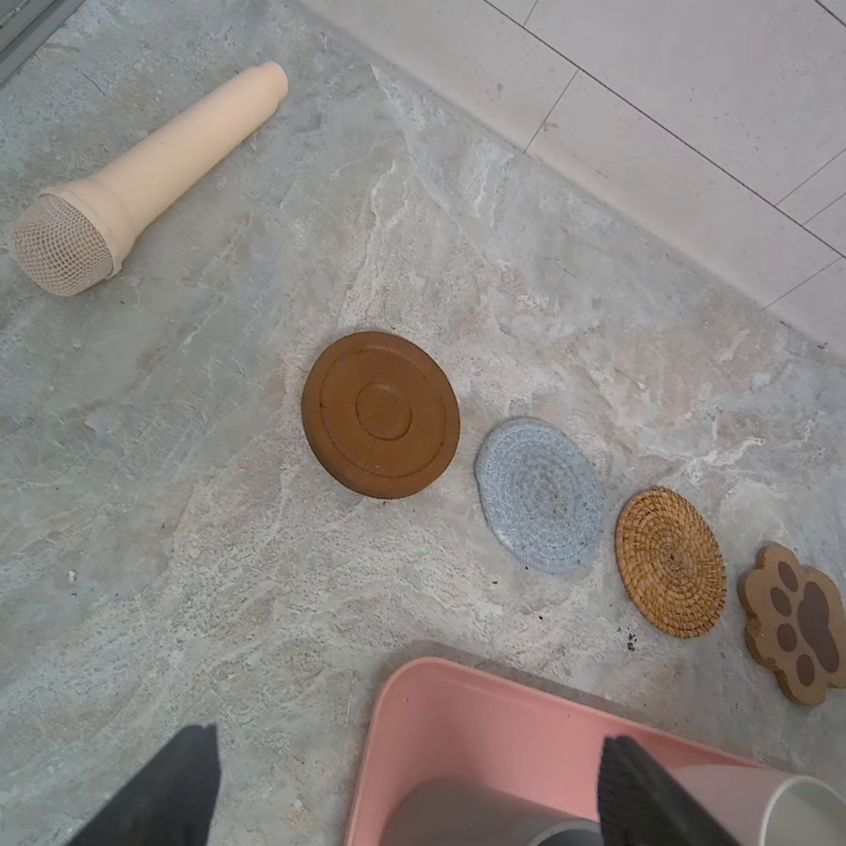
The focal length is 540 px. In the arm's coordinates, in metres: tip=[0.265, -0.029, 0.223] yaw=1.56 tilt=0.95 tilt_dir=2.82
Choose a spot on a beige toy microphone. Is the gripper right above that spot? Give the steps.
Beige toy microphone: pixel (78, 228)
Where the gripper would land: (247, 710)
Error right in the image: about -0.118 m
Error up in the image: about 0.216 m
Image right, in the arm's axes = (cos(yaw), sin(yaw)) = (cos(1.56), sin(1.56)) = (0.011, 1.000)
Image up, in the arm's axes = (-sin(yaw), cos(yaw)) = (-1.000, 0.011)
Move = error right * image right + error up * image up = -0.118 * (0.011, 1.000) + 0.216 * (-1.000, 0.011) = (-0.217, -0.116) m
Target = tip + move = (0.265, -0.029) + (-0.217, -0.116) = (0.048, -0.145) m
Distance to move = sqrt((-0.217)^2 + (-0.116)^2) = 0.246 m
Lined up (within 0.02 m)? 0.246 >= 0.02, so no
